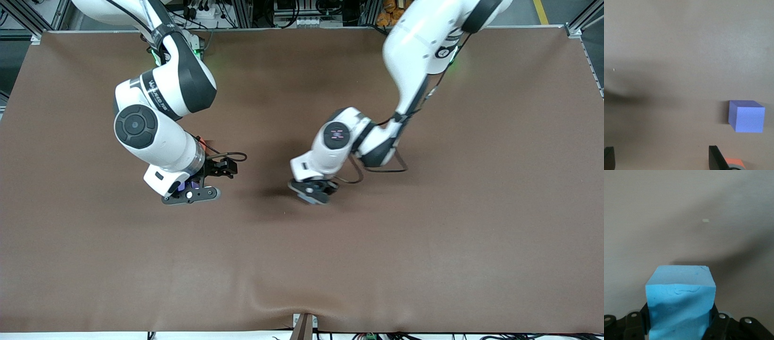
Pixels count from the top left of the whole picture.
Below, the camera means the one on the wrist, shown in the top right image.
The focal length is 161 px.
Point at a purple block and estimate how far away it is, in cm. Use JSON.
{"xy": [746, 115], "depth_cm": 35.1}
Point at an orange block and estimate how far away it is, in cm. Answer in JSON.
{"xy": [734, 161], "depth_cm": 43.3}
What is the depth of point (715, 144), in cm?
43.5
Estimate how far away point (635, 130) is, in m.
0.440
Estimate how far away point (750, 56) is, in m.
0.379
